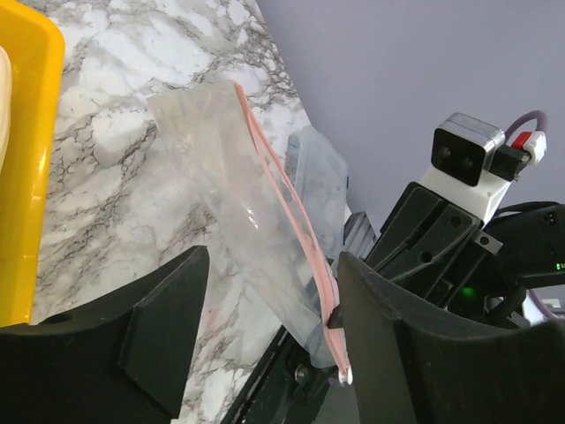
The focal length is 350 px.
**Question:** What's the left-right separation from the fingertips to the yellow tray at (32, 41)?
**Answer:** 0.189 m to the left

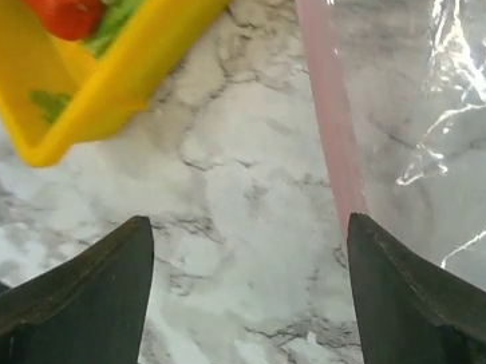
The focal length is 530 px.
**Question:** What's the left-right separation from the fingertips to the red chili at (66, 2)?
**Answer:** 0.110 m to the left

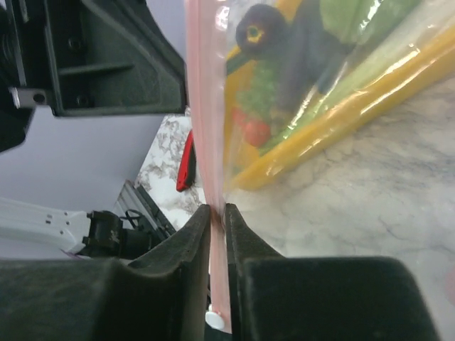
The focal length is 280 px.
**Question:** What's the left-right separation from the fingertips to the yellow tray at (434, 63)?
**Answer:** 0.197 m to the right

